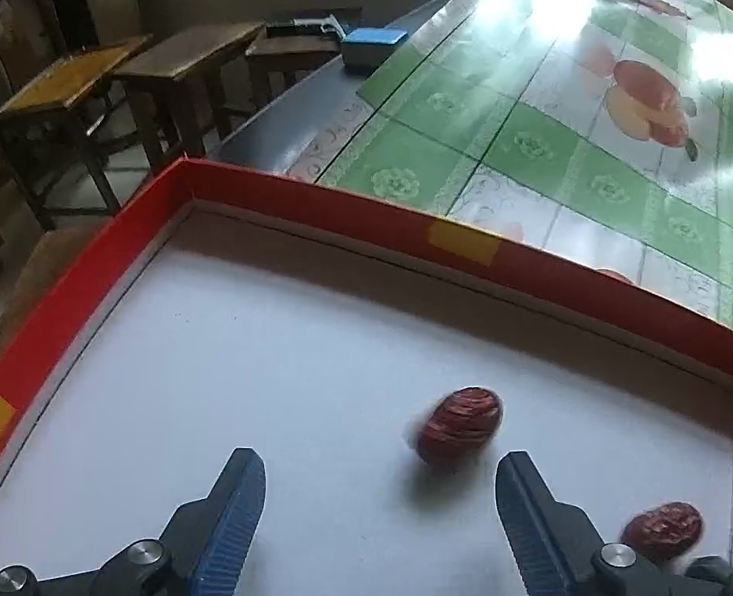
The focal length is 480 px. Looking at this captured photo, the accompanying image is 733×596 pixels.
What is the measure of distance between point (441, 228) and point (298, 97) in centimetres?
17.8

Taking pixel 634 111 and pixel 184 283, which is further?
pixel 634 111

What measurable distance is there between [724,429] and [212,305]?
0.681 feet

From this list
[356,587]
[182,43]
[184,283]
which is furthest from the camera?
[182,43]

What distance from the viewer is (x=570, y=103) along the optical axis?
0.863ft

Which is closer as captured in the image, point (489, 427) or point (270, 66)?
point (489, 427)

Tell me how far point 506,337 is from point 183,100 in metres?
1.18

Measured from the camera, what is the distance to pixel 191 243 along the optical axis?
19.8cm

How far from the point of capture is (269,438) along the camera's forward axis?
0.476ft

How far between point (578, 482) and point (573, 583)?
3.06 inches

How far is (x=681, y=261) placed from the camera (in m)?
0.21

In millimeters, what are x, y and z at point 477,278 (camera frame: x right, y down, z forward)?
(42, -8, 181)

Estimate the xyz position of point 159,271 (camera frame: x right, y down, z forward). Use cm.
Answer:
(-8.7, -1.2, 18.9)

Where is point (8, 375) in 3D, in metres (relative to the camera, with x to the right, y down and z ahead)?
(-0.127, 0.023, 0.135)

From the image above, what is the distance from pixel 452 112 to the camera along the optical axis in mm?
251

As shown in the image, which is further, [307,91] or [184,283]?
[307,91]

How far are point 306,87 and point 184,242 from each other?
0.17 meters

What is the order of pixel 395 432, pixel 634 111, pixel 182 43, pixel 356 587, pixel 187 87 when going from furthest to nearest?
pixel 182 43
pixel 187 87
pixel 634 111
pixel 395 432
pixel 356 587

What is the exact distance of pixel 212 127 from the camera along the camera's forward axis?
147.1 cm

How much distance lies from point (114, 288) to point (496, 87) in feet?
0.76

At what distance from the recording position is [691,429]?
0.15 metres

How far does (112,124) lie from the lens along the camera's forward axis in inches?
50.44

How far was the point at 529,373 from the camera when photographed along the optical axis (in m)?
0.16
